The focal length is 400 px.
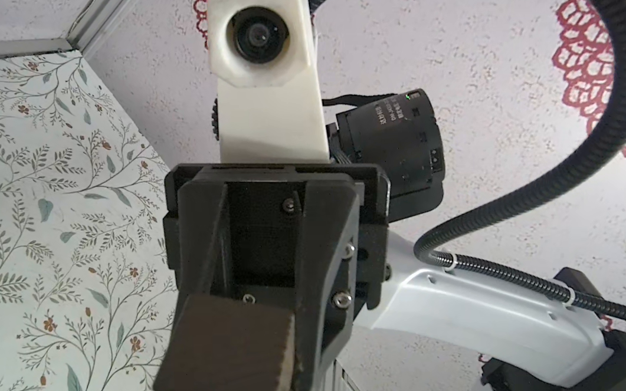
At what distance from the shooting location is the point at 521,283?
0.349 metres

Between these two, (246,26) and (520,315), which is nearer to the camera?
(246,26)

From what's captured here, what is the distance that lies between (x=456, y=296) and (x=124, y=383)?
34.3 centimetres

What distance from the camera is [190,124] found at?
724 mm

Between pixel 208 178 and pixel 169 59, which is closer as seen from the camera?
pixel 208 178

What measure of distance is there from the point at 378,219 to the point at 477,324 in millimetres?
188

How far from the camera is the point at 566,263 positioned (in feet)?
2.486

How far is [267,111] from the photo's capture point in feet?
0.570

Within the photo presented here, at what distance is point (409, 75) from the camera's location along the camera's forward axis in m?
0.657

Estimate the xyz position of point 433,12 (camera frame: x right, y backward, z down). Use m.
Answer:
(0.168, -0.624, -0.251)

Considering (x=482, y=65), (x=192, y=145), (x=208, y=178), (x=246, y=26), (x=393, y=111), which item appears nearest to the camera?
(x=246, y=26)

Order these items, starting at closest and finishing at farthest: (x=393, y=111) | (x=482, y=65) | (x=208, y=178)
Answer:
(x=208, y=178) < (x=393, y=111) < (x=482, y=65)

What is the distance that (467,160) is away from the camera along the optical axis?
0.703 metres

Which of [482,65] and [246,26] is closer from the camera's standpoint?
[246,26]

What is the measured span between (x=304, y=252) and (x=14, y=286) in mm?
364

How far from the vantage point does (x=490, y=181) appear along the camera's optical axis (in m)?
0.715

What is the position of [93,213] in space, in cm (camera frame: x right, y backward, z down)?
(-29.0, -47.9, 2.3)

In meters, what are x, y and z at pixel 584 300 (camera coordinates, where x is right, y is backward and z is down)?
(0.206, -0.359, 0.077)

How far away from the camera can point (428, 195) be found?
26.0cm

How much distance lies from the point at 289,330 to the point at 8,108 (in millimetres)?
526

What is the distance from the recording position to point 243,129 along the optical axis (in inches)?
7.09

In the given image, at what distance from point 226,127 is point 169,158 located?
621 millimetres

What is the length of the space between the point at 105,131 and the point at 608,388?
635 mm
